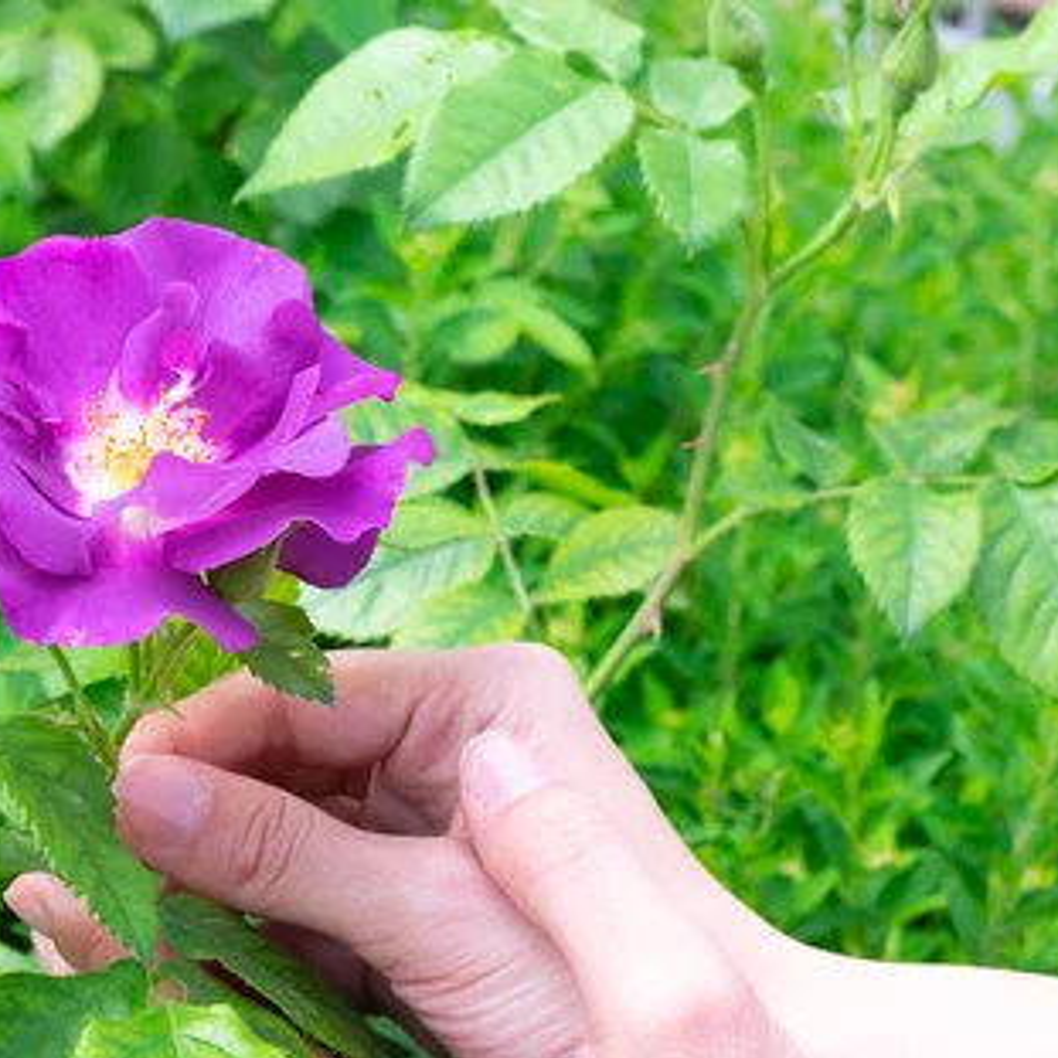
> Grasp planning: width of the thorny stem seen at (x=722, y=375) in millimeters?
6 mm
